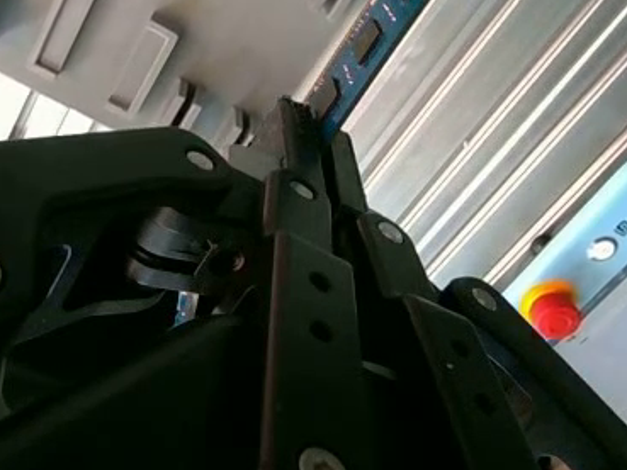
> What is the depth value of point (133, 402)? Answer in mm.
Maybe 72 mm.
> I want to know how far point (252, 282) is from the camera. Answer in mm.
Point (252, 282) sits about 101 mm away.
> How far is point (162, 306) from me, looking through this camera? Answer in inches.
It's about 4.4 in away.
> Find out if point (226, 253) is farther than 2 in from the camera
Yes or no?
Yes
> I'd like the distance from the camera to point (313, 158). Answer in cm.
The depth is 14.5 cm.
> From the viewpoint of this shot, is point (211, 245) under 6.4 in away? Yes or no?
Yes
